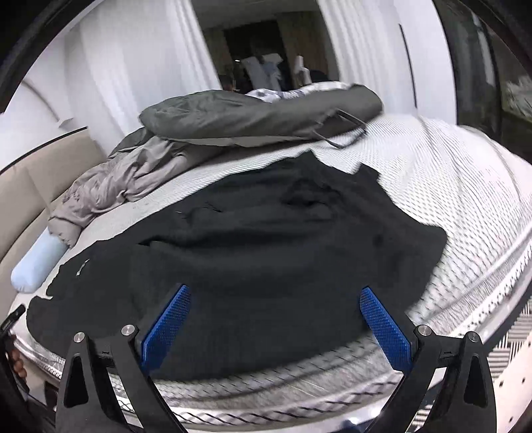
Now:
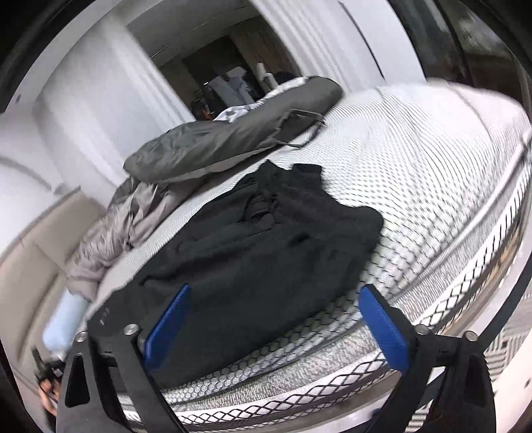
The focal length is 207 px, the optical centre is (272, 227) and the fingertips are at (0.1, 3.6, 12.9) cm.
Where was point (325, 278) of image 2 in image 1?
[399, 285]
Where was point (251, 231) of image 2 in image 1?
[301, 218]
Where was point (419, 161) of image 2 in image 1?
[463, 197]
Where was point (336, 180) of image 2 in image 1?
[389, 192]
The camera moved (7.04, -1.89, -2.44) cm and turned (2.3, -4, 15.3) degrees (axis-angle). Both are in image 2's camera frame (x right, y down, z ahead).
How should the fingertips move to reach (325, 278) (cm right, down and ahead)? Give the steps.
In image 1: (399, 285)
Lens distortion: too large to triangulate
Depth ~ 13.7 cm
Right of the camera ~ 3.7 cm
Down from the camera ~ 3.5 cm
Offset = (right, down, depth) - fingertips = (3.7, 3.5, 13.7) - (0.1, 3.6, 12.9) = (3.6, -0.1, 0.8) cm
Would closing now pinch that exact spot? maybe
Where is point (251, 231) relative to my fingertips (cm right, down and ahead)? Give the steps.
In image 1: (301, 218)
Lens distortion: small
Without the rotation = (301, 218) rotated by (-2.3, 4, -15.3) degrees = (313, 217)
Shift in x = 313 - 251 = 62 px
Pixels from centre = 313 - 272 = 41 px
Depth = (focal length * move right - pixels from centre * move ahead) / shift = (207 * 7.04 - 41 * (-2.44)) / 62 = (1457.28 - (-100.04)) / 62 = 1557.32 / 62 = 25.1 cm
Right of the camera = (x - centre x) * depth / focal length = (251 - 272) * 25.1 / 207 = -2.5 cm
Down from the camera = (y - centre y) * depth / focal length = (231 - 227) * 25.1 / 207 = 0.5 cm
Offset = (right, down, depth) - fingertips = (-2.5, 0.5, 25.1) - (0.1, 3.6, 12.9) = (-2.6, -3.1, 12.2) cm
Would closing now pinch that exact spot? no
